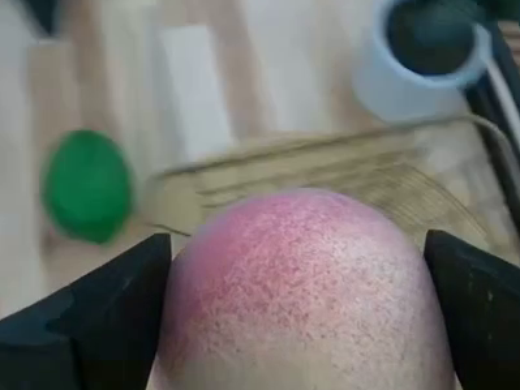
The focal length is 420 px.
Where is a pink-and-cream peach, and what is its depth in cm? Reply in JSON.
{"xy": [306, 295], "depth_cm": 8.2}
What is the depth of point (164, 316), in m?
0.09
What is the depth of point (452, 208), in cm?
37.2
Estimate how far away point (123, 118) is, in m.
0.38
